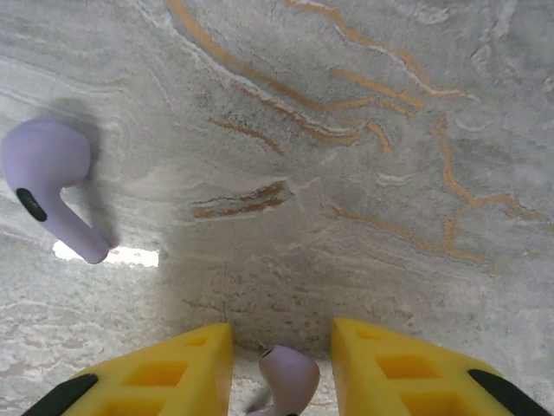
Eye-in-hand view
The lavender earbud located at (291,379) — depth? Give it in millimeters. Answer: The lavender earbud located at (291,379) is at a depth of 86 mm.
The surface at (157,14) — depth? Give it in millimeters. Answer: The surface at (157,14) is at a depth of 69 mm.
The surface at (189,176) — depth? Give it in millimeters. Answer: The surface at (189,176) is at a depth of 80 mm.
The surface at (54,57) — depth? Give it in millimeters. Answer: The surface at (54,57) is at a depth of 71 mm.
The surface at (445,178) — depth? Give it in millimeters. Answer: The surface at (445,178) is at a depth of 82 mm.
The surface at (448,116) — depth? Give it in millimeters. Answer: The surface at (448,116) is at a depth of 77 mm.
